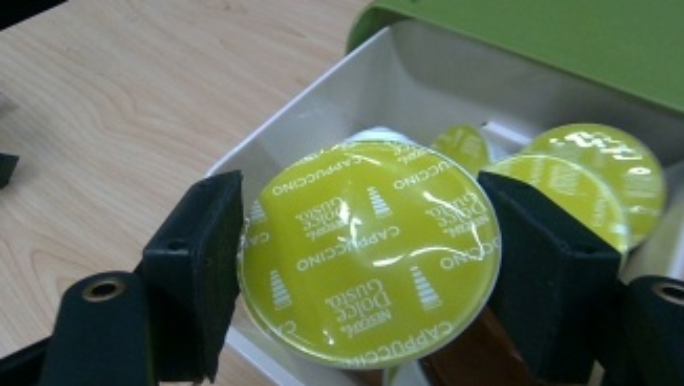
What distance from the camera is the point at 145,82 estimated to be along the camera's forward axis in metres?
0.36

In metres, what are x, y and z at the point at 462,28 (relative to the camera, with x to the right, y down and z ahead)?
(0.050, -0.069, 0.192)

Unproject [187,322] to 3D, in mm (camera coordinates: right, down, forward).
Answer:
(-23, 20, 68)

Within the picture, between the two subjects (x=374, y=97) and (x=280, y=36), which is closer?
(x=374, y=97)

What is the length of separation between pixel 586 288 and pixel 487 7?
0.17 m

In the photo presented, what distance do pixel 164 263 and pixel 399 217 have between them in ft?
0.13

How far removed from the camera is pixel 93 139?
0.32m

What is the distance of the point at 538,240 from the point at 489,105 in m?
0.16

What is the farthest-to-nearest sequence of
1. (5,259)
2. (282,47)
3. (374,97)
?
(282,47) → (5,259) → (374,97)

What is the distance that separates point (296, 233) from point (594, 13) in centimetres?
19.0

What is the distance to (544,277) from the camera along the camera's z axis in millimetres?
73

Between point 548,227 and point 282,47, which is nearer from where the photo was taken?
point 548,227

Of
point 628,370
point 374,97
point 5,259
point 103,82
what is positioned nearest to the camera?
point 628,370

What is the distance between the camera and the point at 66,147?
1.020ft

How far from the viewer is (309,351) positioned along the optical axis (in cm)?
7.4

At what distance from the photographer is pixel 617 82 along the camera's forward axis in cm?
17.0

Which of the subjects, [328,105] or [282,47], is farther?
[282,47]

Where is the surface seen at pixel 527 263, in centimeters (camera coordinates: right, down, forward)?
(3.1, 1.2, 7.8)

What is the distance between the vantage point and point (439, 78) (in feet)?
0.73

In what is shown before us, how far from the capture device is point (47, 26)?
16.11 inches

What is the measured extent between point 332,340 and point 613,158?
146 millimetres

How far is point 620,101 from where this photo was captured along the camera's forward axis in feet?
0.59

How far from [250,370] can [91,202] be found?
15.3 cm
